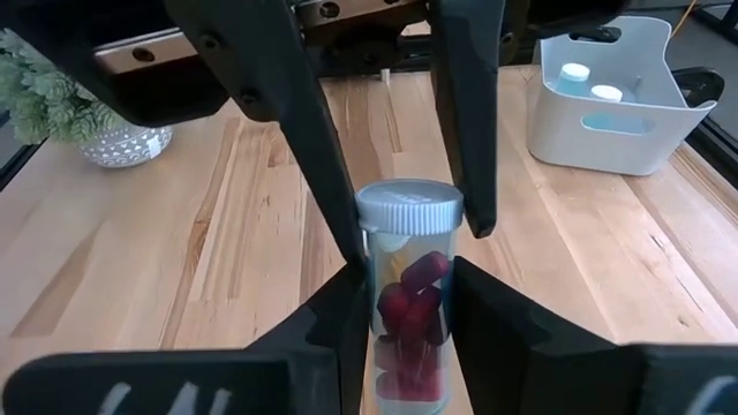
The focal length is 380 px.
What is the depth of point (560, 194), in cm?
35.5
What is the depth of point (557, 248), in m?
0.313
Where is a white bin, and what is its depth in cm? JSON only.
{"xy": [626, 62], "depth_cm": 44.4}
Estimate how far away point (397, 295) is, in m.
0.091
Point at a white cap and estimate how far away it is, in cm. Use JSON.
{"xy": [408, 206], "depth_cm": 8.5}
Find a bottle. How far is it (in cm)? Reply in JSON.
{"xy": [572, 85], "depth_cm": 38.4}
